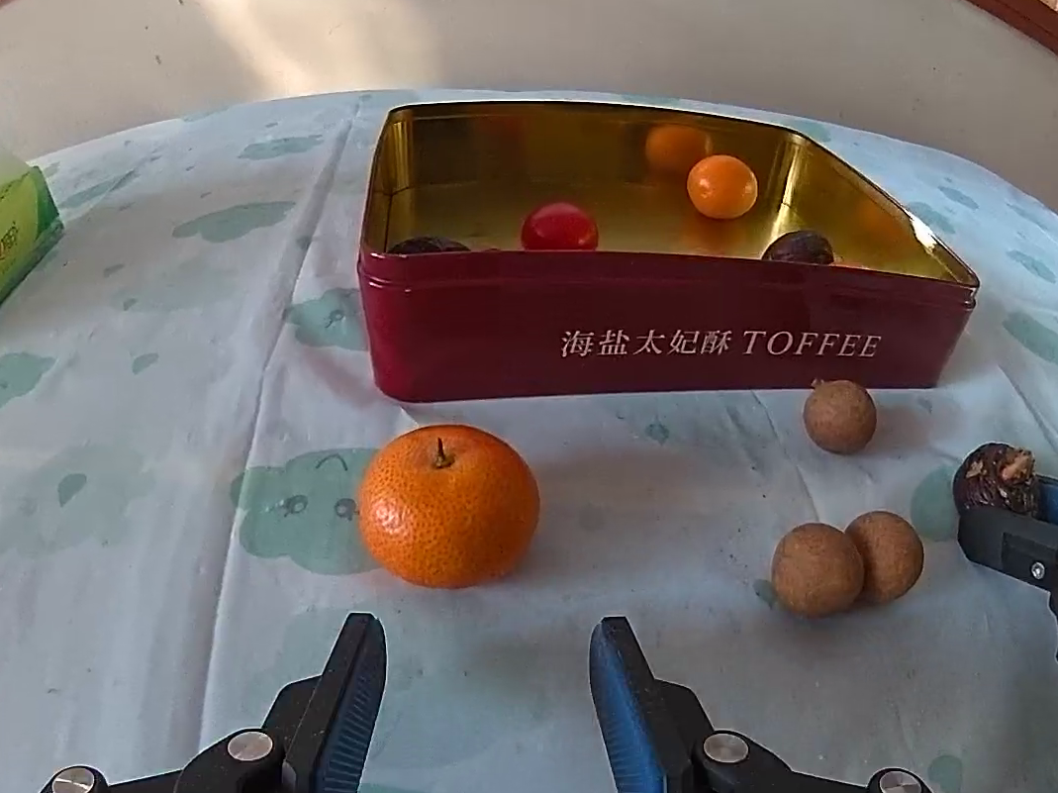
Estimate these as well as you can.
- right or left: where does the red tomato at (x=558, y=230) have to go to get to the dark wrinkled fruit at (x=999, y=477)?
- right
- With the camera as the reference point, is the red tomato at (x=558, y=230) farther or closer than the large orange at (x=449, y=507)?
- farther
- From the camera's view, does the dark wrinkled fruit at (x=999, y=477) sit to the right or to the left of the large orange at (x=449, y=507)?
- right
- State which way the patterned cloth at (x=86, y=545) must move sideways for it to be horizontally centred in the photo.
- right
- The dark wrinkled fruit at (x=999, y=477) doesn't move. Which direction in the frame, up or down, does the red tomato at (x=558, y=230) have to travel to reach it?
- down
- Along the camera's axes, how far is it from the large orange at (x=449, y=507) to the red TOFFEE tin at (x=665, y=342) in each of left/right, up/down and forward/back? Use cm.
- 6.4 centimetres right, then 4.8 centimetres up, then 5.2 centimetres forward
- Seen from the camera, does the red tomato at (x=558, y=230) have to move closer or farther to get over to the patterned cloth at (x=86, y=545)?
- closer
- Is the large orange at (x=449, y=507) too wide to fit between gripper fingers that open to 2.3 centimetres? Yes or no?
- yes
